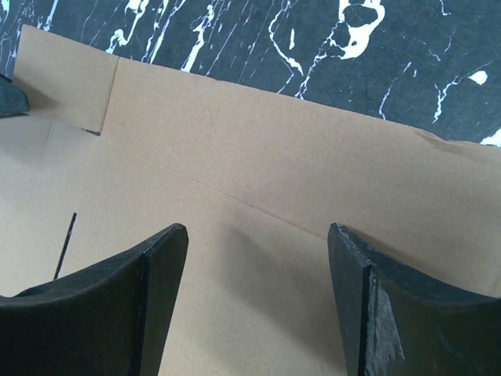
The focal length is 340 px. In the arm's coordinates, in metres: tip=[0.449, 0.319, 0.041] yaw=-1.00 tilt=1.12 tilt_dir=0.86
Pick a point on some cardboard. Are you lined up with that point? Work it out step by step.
Cardboard: at (248, 164)
Spot straight below the gripper: (279, 233)
Offset right in the picture: about -0.018 m
Offset up in the picture: about 0.037 m
Picture right, in the arm's axes = (cos(yaw), sin(yaw)) = (cos(-1.00), sin(-1.00)) = (0.540, -0.841)
Picture up, in the arm's axes = (-sin(yaw), cos(yaw)) = (0.841, 0.540)
Move = offset right * picture right + offset up * picture up = -0.018 * (0.540, -0.841) + 0.037 * (0.841, 0.540) = (0.021, 0.035) m
Target = tip + move = (0.449, 0.319) + (0.021, 0.035) = (0.470, 0.354) m
Length of the move = sqrt(0.021^2 + 0.035^2) = 0.041 m
Lined up (within 0.02 m)? 0.041 >= 0.02, so no
